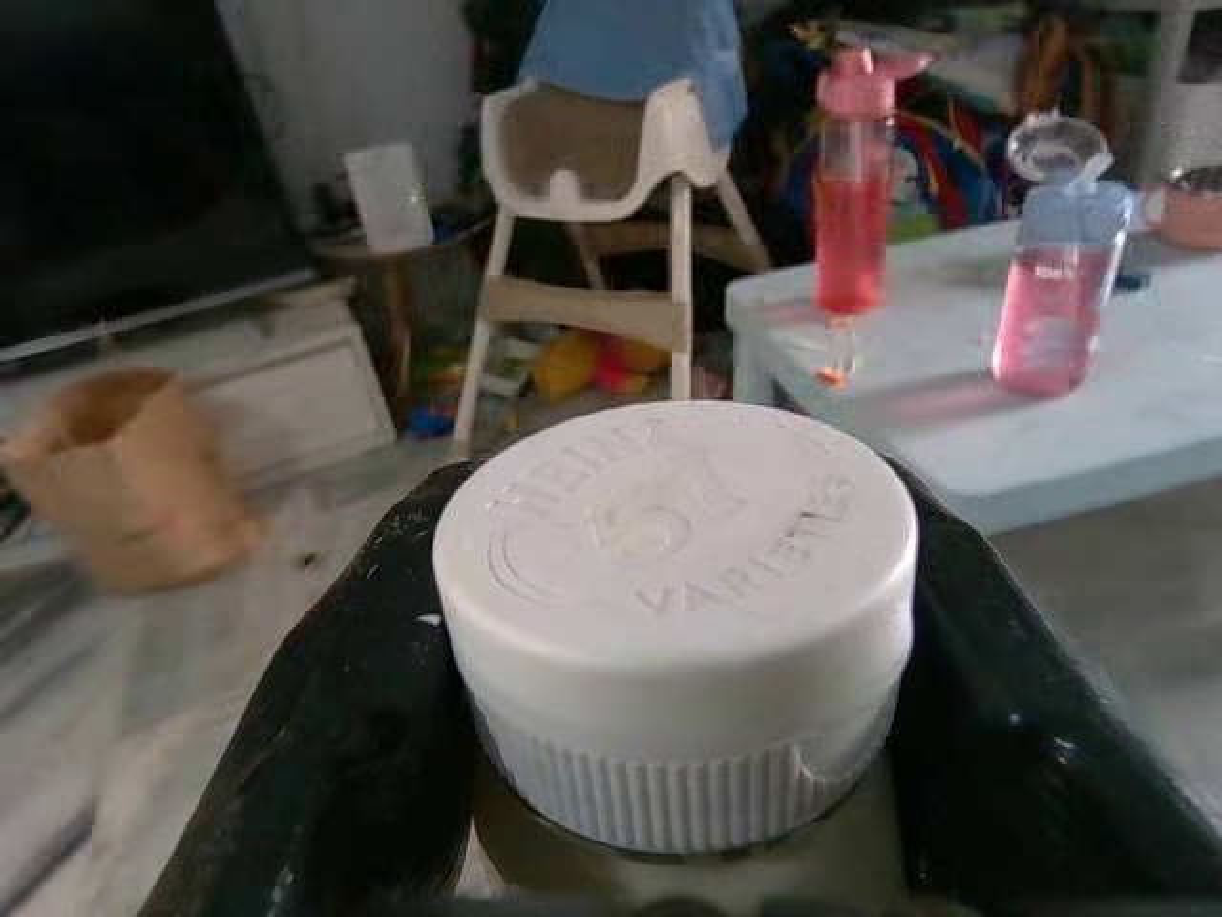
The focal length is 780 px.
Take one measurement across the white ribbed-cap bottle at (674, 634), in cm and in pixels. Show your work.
Physical span: about 4.0 cm
Edge pixels: (674, 402), (674, 853)
Span in pixels = 853 - 402 = 451 px
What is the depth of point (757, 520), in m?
0.06
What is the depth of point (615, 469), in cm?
6.9
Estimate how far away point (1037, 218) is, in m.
0.64
